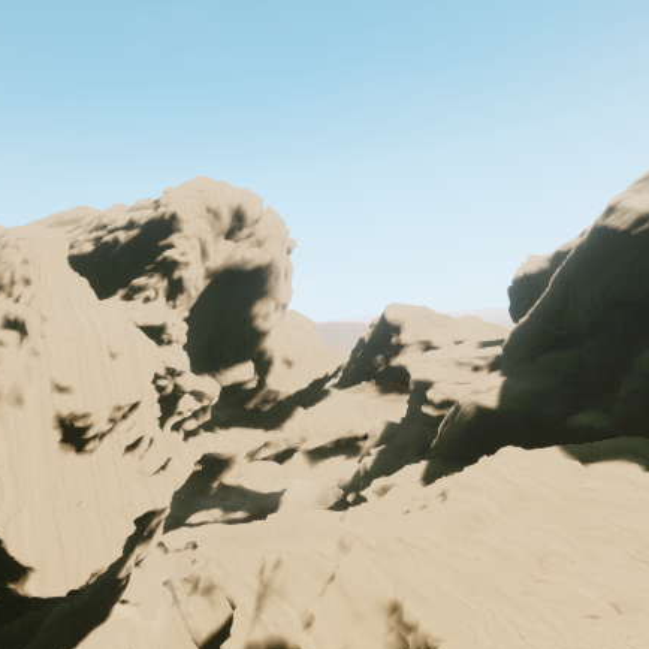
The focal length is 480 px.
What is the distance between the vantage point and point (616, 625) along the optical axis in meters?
22.4

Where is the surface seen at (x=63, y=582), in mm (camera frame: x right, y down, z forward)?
(-17314, 16781, 32345)

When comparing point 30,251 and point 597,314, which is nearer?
point 597,314

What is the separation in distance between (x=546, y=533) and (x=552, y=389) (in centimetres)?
2003

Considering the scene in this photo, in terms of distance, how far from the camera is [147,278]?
5788 centimetres

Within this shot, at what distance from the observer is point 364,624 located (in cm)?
2494

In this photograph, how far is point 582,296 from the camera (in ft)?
153

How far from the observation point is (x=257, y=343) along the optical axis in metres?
78.7

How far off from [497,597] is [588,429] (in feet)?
66.8

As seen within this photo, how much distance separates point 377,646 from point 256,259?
52.7 m

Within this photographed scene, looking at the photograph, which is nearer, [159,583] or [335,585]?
[335,585]

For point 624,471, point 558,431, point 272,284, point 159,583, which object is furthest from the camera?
point 272,284

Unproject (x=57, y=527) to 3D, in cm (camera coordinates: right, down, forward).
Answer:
(-1919, 1428, 3461)

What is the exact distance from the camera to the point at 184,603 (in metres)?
33.8

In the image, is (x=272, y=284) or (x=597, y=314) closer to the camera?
(x=597, y=314)

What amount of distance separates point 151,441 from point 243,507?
71.1 ft

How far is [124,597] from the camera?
53.6 m

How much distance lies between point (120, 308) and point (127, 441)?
16065mm

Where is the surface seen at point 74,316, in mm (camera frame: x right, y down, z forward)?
(-24499, -918, 45082)

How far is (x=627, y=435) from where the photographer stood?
37.8m

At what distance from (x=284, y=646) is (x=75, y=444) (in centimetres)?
2602

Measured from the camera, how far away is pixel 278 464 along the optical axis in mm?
76200

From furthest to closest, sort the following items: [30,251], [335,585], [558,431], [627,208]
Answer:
1. [30,251]
2. [627,208]
3. [558,431]
4. [335,585]
